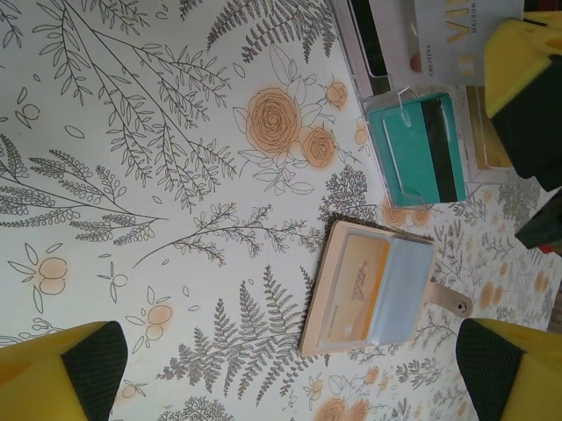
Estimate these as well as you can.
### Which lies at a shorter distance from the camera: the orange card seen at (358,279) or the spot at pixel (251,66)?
the spot at pixel (251,66)

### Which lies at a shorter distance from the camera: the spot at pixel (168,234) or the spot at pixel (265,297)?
the spot at pixel (168,234)

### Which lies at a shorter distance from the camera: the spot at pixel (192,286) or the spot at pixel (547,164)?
the spot at pixel (547,164)

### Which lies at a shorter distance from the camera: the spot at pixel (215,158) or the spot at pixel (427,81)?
the spot at pixel (215,158)

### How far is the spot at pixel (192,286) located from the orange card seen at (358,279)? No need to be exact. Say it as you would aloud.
thirteen centimetres

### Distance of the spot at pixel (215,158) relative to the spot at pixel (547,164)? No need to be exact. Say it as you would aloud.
sixteen centimetres

